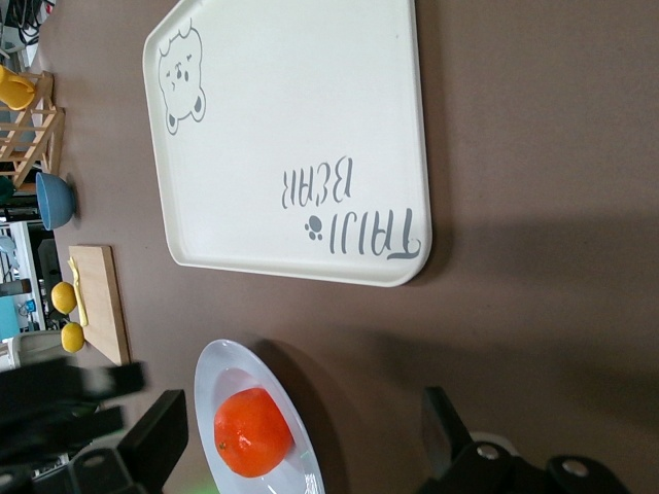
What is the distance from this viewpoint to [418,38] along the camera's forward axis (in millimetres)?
223

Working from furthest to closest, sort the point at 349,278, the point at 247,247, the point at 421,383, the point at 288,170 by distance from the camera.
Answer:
the point at 247,247 > the point at 288,170 > the point at 349,278 > the point at 421,383

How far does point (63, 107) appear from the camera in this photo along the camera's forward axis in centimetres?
86.6

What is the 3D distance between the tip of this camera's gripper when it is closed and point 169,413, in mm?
54

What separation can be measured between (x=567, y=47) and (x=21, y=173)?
1196 mm

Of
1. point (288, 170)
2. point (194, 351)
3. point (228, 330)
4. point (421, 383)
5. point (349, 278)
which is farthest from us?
point (194, 351)

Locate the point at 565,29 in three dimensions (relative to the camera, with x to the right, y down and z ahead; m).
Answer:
(0.101, -0.095, 0.171)

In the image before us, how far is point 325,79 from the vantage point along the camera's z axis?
0.28 m

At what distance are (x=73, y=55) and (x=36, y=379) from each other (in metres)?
0.70

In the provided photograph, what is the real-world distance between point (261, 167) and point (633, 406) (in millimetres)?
295

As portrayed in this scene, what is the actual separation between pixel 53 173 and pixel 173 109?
0.76 m

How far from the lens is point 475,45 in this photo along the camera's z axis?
20.0 cm

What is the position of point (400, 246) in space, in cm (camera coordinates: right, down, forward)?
(4.3, -0.1, 25.0)

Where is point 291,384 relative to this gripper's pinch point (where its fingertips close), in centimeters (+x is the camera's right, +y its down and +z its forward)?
(-2.7, 6.7, 20.6)

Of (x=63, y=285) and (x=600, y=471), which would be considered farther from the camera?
(x=63, y=285)

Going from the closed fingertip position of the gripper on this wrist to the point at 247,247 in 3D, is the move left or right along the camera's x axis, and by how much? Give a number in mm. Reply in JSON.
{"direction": "left", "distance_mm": 70}

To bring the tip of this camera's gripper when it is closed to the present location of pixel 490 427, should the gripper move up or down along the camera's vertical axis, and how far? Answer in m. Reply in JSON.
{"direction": "down", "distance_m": 0.042}

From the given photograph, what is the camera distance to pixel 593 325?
0.18 m

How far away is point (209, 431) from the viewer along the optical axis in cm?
45.2

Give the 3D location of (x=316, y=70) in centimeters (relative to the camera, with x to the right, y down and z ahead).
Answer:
(-1.1, -12.5, 27.9)

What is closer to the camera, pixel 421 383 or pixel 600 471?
pixel 600 471

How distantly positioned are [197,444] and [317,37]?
0.56m

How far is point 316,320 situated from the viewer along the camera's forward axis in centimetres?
32.7

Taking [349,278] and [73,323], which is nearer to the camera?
[349,278]

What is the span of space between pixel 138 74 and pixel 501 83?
1.647 ft

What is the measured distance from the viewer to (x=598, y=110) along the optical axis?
16.6 cm

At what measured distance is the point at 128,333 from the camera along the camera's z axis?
2.473 ft
